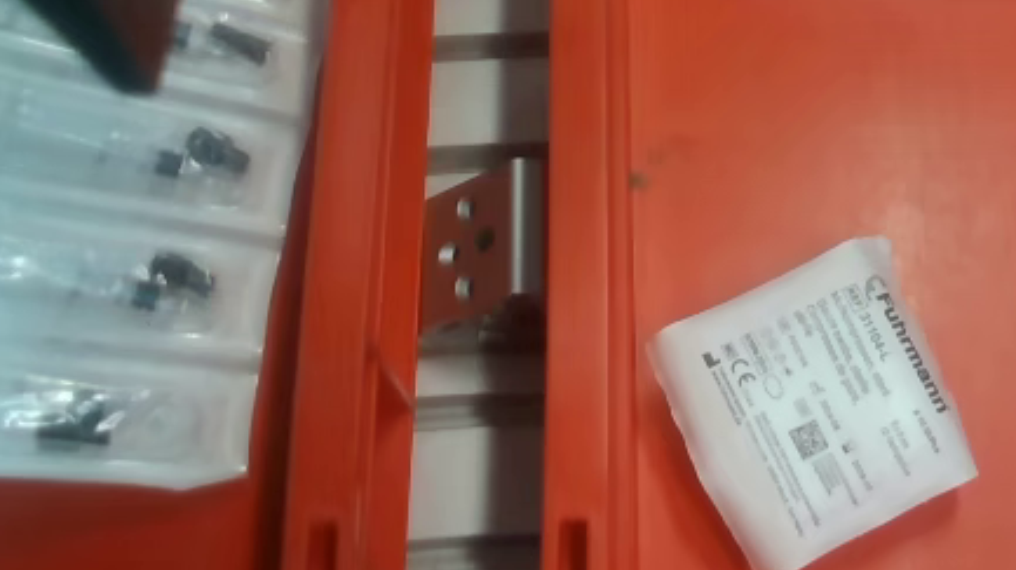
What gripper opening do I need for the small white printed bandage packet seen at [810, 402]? ~0.071 m
